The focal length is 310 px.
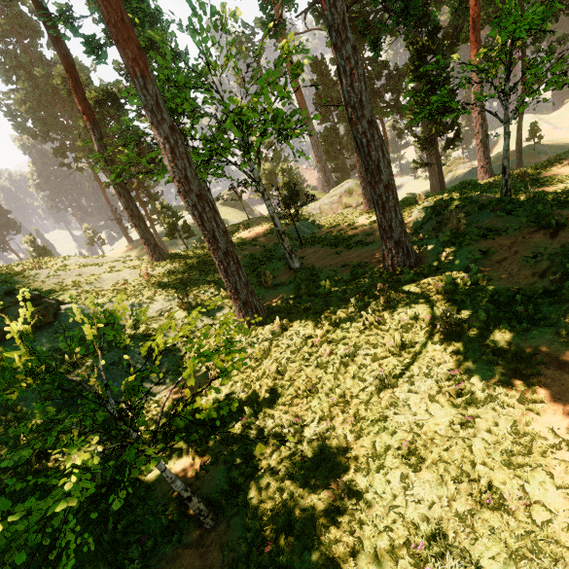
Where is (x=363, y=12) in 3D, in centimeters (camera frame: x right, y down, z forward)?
(887, -3068, 3618)

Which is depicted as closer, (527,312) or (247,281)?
(527,312)

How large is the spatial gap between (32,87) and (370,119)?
2374 inches

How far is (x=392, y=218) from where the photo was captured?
38.0 ft

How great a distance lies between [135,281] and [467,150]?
86.6 m

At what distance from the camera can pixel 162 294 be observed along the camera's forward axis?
51.9ft

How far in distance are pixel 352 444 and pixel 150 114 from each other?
10.8 m

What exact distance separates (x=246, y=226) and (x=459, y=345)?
91.5 ft

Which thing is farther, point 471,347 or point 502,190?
point 502,190

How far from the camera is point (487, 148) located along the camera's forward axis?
87.4ft

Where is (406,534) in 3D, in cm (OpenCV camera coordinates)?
(196, 403, 488)

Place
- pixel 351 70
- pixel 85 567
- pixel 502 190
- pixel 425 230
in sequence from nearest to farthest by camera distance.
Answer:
pixel 85 567 → pixel 351 70 → pixel 502 190 → pixel 425 230

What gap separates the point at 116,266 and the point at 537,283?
75.6ft

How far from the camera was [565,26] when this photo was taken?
217 feet

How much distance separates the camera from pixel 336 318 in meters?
11.0

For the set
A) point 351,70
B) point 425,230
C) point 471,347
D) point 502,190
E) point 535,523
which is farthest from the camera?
point 425,230

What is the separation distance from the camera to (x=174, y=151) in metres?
10.0

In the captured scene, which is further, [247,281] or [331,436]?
[247,281]

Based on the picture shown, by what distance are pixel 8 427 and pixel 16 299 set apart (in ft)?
16.9

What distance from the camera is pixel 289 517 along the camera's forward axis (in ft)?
18.8

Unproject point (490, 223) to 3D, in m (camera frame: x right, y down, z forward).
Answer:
(7.96, -2.35, 12.11)

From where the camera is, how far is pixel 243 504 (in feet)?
20.7

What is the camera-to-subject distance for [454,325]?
8260mm
